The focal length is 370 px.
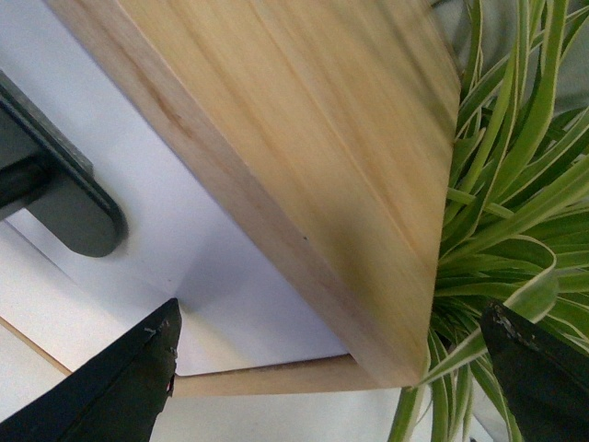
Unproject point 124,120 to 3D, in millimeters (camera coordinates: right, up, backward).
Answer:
(-31, 19, -65)

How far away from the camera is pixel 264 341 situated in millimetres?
94

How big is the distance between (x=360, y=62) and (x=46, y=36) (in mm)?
85

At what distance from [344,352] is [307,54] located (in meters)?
0.073

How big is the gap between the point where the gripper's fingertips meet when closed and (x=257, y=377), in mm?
30

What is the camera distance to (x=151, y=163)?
6.9 cm

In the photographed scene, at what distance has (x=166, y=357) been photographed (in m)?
0.088

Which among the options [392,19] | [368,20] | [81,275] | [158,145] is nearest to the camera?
[158,145]

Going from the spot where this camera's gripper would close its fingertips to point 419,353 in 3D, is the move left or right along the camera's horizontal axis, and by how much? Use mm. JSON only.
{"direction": "right", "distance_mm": 20}

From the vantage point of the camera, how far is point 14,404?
188mm

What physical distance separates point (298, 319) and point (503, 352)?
53mm

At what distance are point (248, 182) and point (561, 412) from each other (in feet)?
0.256

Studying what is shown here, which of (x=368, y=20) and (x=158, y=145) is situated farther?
(x=368, y=20)

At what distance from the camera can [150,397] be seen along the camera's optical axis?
0.267ft

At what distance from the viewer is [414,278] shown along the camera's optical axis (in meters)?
0.093

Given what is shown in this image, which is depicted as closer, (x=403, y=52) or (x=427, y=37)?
(x=403, y=52)

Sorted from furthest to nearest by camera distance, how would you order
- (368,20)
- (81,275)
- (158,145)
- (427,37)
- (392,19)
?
(427,37)
(392,19)
(368,20)
(81,275)
(158,145)

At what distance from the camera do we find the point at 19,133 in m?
0.074

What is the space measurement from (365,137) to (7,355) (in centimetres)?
21.6

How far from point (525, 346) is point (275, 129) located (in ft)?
0.242

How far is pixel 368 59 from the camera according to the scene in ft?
0.400

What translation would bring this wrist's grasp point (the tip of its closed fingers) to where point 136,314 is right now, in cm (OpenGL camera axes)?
(-5.8, -0.6, -1.6)

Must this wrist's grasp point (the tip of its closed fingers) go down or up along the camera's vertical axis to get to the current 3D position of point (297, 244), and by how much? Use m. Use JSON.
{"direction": "up", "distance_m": 0.019}

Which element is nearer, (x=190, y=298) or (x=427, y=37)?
(x=190, y=298)

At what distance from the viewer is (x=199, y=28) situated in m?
0.065

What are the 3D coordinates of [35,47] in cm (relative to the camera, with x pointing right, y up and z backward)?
(-4.5, 3.1, -6.3)

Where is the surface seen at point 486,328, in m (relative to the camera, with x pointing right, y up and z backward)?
(0.052, -0.028, -0.099)
